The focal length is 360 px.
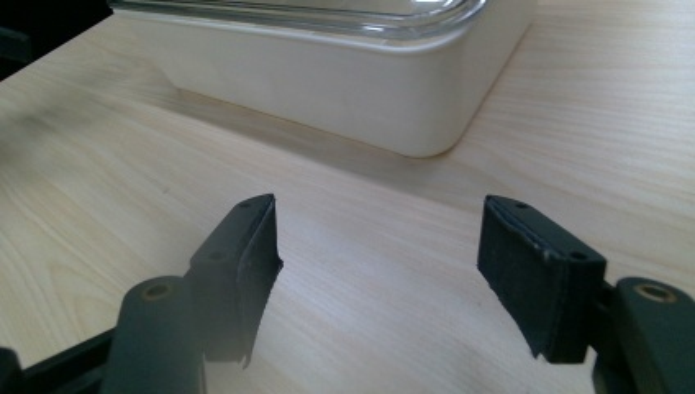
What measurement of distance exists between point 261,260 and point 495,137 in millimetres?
175

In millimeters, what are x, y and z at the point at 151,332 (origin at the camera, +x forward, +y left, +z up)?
(55, 31, -21)

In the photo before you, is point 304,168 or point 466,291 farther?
point 304,168

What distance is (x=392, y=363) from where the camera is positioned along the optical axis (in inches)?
5.78

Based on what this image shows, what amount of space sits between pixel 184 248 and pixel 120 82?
0.263 metres

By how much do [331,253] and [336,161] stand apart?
6.6cm

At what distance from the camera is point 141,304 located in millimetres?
62

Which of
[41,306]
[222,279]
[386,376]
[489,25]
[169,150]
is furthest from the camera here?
[169,150]

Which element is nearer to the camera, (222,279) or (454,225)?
(222,279)

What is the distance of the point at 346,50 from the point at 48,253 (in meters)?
0.236

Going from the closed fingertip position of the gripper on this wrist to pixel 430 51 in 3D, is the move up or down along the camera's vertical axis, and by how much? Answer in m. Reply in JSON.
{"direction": "up", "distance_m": 0.068}

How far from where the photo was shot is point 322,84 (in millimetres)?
201

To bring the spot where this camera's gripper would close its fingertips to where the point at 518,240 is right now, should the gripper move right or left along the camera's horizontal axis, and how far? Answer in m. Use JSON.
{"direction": "right", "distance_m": 0.030}

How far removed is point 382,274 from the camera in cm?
17.3

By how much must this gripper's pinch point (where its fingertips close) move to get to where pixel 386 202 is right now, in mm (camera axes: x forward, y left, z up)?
(87, -13, 3)

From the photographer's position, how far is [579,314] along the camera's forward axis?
0.069m

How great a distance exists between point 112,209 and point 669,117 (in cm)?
34.9

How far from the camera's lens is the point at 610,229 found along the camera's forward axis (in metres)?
0.161

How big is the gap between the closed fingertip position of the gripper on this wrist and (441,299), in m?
0.069

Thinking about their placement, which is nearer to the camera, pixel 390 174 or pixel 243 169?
pixel 390 174

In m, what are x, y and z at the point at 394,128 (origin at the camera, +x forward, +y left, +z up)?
(0.198, -0.026, 0.037)

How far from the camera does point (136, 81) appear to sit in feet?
1.205

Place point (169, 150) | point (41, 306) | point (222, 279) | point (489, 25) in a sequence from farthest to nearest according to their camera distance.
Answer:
point (169, 150) > point (41, 306) > point (489, 25) > point (222, 279)

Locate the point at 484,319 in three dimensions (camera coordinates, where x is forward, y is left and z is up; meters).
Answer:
(0.150, -0.058, -0.052)

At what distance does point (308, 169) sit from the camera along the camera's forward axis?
0.749ft

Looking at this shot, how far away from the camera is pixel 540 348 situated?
7.5 cm

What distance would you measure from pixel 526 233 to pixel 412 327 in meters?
0.091
